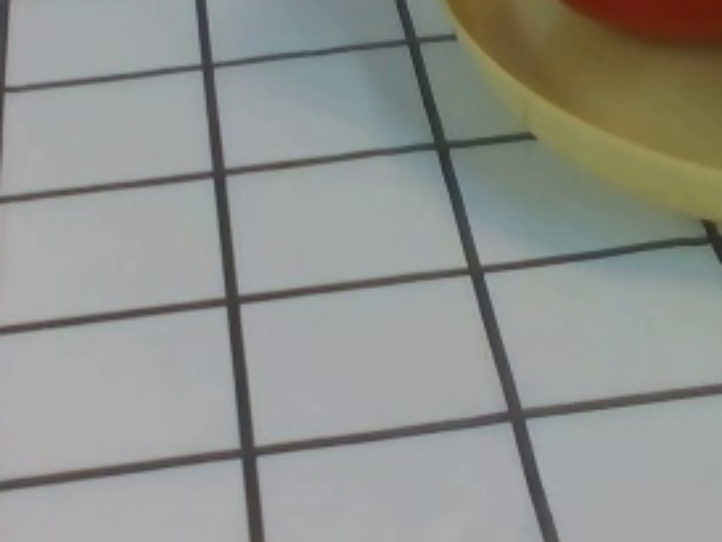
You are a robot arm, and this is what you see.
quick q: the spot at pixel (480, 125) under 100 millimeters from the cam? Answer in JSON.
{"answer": false}
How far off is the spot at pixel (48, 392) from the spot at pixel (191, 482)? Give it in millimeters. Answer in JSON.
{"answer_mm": 36}
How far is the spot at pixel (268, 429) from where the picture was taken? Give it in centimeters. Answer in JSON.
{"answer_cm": 28.4}
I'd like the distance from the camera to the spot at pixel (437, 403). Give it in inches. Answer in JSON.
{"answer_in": 11.3}
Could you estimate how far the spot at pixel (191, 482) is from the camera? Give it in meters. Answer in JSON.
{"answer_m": 0.277}
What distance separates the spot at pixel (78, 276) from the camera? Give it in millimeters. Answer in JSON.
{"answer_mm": 317}
